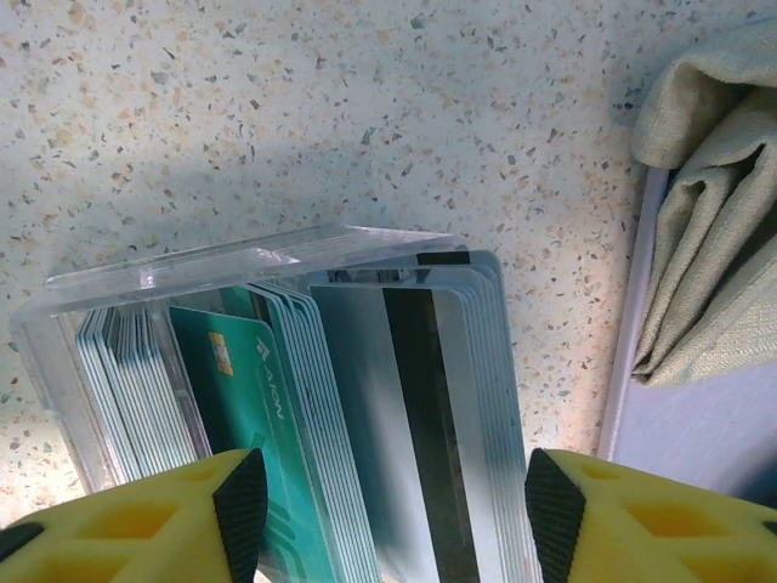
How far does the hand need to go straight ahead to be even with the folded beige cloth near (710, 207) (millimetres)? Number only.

62

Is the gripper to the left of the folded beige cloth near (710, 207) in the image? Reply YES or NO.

YES

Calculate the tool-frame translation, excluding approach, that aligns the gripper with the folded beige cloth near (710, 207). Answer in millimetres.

88 to the right, then 36 up

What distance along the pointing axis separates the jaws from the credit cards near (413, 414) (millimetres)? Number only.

12

